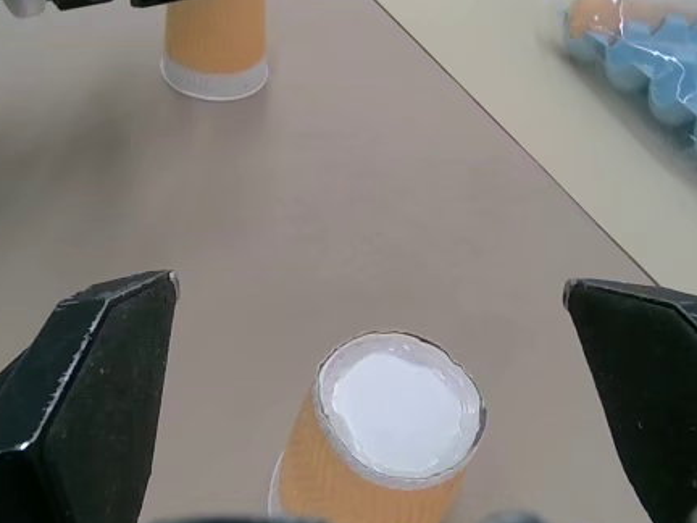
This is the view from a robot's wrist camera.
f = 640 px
<question>please estimate depth for the spot at pixel <459, 263>
Use meters.</question>
<answer>It's roughly 0.353 metres from the lens.</answer>
<question>How far back from the lens is the spot at pixel <2, 178>? Use meters.</question>
<answer>It's roughly 0.326 metres from the lens.</answer>
<question>If I'm looking through this camera, how far away is the spot at pixel <381, 84>? Use meters.</question>
<answer>0.457 metres.</answer>
